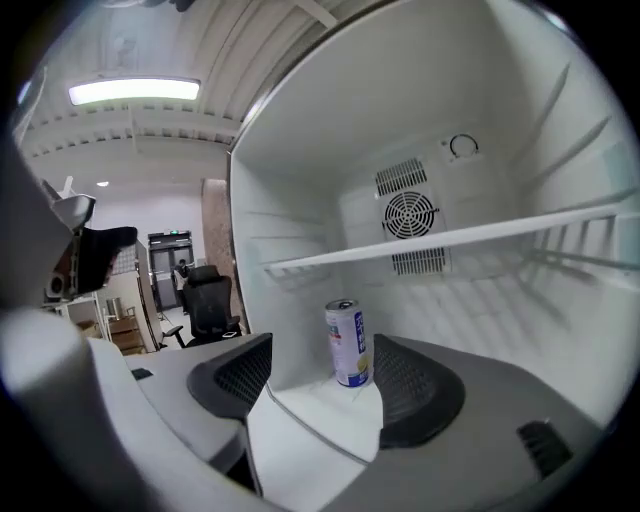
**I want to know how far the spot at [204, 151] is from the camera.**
1.522 meters

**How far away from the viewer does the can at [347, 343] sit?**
0.184 meters

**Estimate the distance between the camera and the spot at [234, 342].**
0.067 meters

